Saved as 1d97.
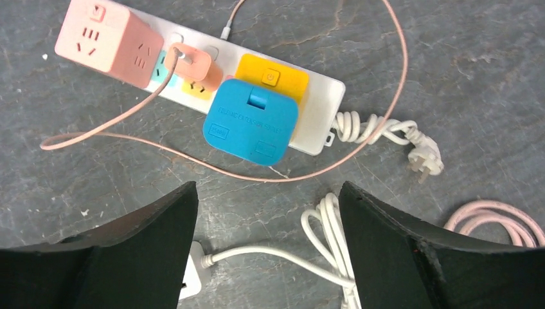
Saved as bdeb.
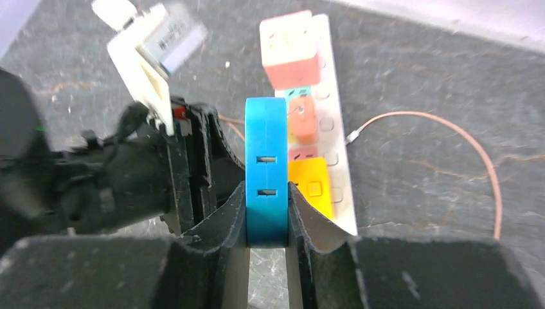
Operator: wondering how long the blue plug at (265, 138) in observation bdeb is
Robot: It comes to about 60mm.
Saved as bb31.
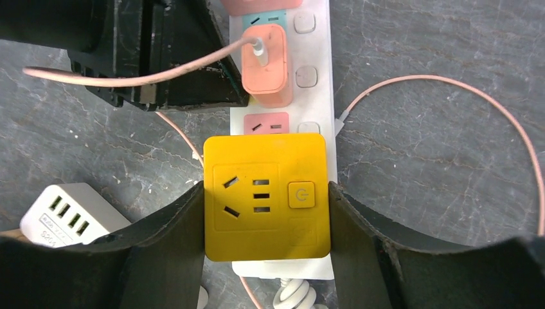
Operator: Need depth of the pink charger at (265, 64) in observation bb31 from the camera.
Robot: It's 165mm away.
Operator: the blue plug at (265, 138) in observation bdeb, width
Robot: Close to 16mm.
